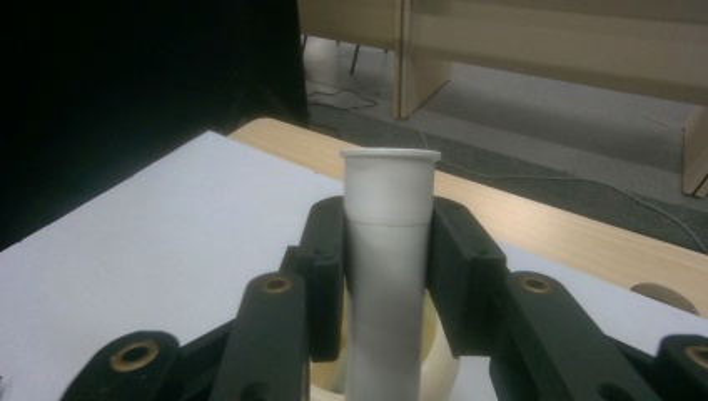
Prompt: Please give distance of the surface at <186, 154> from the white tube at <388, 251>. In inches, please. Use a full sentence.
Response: The straight-line distance between the surface at <186, 154> and the white tube at <388, 251> is 18.3 inches.

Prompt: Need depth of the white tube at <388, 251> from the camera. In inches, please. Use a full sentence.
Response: The white tube at <388, 251> appears at a camera distance of 3.1 inches.

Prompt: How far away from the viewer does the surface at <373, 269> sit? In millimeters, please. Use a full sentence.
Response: Looking through the camera, the surface at <373, 269> is about 81 millimeters away.

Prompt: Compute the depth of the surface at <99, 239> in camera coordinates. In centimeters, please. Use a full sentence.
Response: The surface at <99, 239> sits 36.5 centimeters from the camera.

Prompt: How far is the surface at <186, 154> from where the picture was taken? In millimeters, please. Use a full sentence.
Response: Seen from the camera, the surface at <186, 154> lies at a depth of 476 millimeters.

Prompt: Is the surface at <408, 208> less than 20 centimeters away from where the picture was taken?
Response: yep

